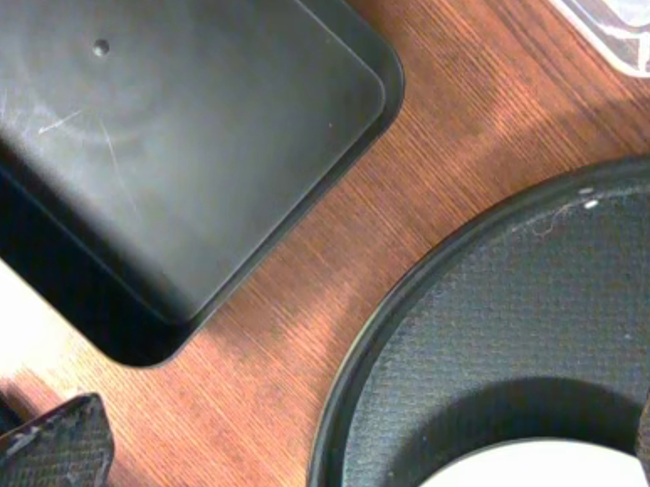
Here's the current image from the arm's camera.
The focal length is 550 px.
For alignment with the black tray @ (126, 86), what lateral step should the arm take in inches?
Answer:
Left by 5 inches
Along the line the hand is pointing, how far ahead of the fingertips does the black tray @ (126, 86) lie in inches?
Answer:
Around 8 inches
